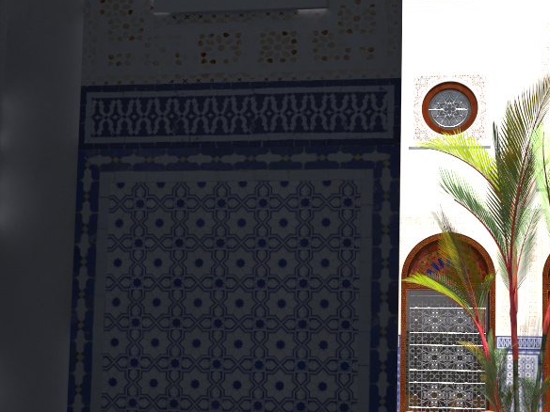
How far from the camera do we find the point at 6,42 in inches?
52.3

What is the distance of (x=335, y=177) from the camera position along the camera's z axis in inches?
46.7

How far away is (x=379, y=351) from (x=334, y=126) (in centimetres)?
33

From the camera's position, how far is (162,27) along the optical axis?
1279 millimetres

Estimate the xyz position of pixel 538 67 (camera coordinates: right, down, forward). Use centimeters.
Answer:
(184, -96, 594)

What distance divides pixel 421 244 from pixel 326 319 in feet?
15.5

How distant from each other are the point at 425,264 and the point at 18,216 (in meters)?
4.74

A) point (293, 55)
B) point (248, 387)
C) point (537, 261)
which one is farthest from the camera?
point (537, 261)

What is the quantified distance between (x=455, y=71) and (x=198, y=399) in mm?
5213

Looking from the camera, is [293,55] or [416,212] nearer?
[293,55]

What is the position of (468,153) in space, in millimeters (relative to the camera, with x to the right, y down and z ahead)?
(1196, -317, 5174)

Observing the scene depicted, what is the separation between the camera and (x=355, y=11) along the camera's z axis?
1.24 meters

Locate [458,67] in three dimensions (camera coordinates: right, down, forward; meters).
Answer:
(1.30, -0.97, 6.04)

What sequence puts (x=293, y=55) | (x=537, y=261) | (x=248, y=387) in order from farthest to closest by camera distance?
(x=537, y=261) > (x=293, y=55) > (x=248, y=387)

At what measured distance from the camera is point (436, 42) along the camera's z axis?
610cm

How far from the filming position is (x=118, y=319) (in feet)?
3.90

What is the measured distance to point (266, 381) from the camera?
3.72 feet

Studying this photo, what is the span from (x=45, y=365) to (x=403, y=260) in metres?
4.73

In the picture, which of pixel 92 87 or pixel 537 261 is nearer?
pixel 92 87

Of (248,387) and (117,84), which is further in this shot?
(117,84)

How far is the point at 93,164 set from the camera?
1.25 m

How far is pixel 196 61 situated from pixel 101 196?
0.24m

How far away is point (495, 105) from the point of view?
19.5ft
